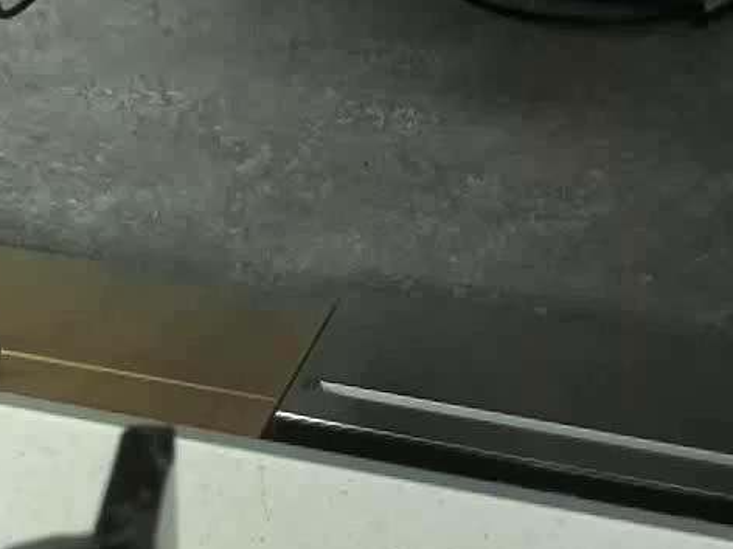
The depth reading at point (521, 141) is 4.6 ft.
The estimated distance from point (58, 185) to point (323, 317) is 1.5 ft.
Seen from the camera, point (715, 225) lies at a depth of 4.6 ft.
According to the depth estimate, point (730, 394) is 3.3 ft from the camera.
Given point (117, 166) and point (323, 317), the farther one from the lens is point (117, 166).
